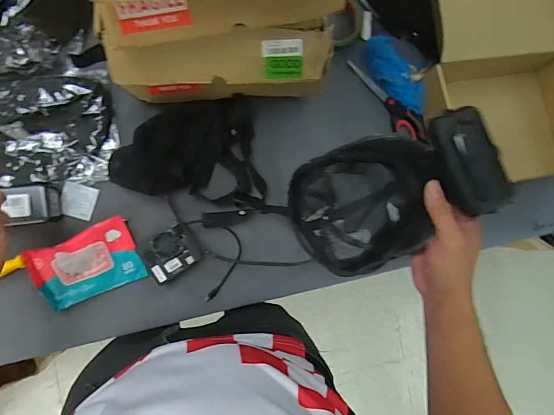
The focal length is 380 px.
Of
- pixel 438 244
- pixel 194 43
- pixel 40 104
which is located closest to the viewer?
pixel 438 244

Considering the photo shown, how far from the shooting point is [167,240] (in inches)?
21.94

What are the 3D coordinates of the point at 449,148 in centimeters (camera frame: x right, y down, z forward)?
(16.6, -5.7, 36.7)

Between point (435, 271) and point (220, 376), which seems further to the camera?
point (435, 271)

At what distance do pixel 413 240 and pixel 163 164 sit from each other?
0.346 m

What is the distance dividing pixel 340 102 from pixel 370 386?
1.169m

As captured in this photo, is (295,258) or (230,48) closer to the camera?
(230,48)

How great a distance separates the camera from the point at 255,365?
1.149 feet

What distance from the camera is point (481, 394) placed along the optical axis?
38.6 centimetres

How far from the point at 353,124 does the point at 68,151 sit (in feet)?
1.487

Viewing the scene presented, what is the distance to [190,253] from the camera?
0.577 m

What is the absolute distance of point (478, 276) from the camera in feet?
6.593

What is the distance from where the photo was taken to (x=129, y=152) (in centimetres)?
52.3

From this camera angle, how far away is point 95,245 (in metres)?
0.557

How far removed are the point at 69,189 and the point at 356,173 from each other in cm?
42.4

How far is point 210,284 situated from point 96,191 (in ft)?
0.738

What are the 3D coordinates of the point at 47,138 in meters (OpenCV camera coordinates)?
(-0.337, -0.101, 0.558)

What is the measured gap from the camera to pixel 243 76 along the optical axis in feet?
1.606

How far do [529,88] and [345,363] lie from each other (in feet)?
3.640

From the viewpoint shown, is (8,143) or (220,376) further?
(8,143)

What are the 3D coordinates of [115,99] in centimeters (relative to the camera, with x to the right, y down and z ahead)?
(-24.7, -16.6, 58.2)

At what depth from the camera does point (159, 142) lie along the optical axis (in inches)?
20.60

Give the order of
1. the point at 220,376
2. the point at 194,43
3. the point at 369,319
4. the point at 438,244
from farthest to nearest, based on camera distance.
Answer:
1. the point at 369,319
2. the point at 194,43
3. the point at 438,244
4. the point at 220,376
